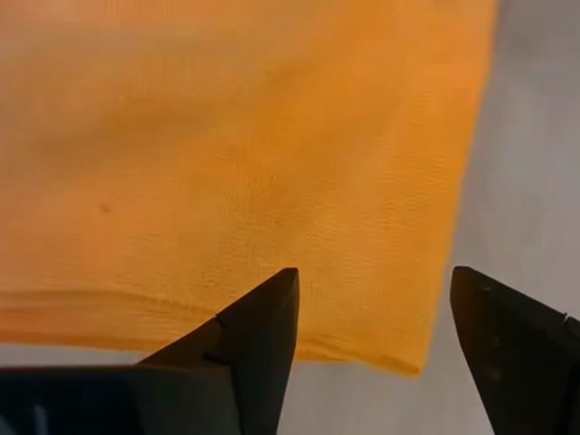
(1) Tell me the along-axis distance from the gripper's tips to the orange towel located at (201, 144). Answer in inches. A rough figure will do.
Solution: 2 inches
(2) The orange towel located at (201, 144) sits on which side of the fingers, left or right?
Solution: left
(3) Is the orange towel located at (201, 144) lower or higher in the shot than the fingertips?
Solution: higher
